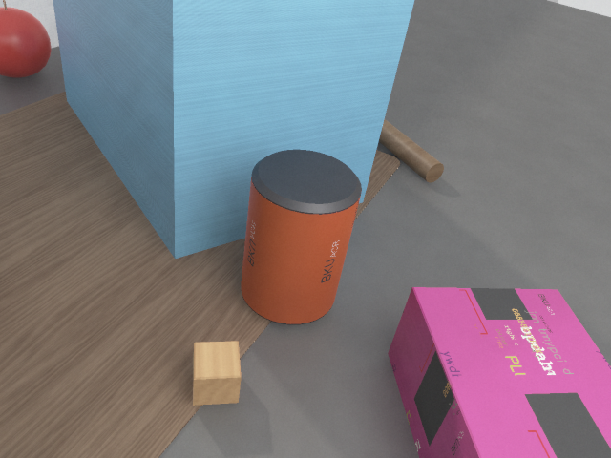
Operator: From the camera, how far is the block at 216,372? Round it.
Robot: 32 cm
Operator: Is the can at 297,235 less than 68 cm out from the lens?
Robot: yep
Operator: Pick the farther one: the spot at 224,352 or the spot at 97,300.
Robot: the spot at 97,300
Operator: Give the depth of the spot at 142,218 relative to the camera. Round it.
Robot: 47 cm
